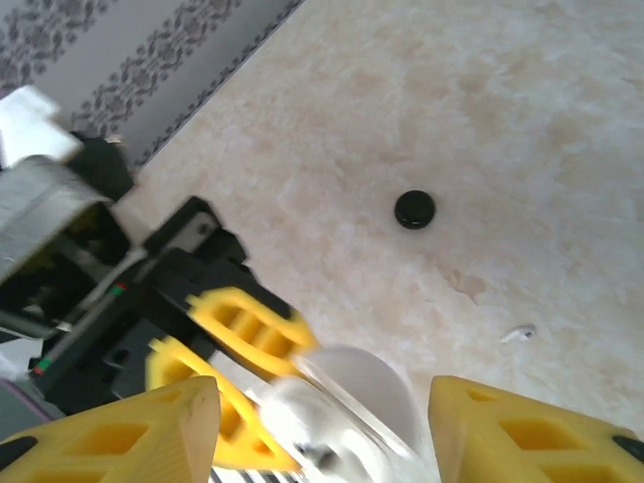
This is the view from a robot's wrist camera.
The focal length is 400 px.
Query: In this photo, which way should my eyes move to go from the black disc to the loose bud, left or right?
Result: right
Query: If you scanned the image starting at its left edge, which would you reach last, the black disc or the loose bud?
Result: the loose bud
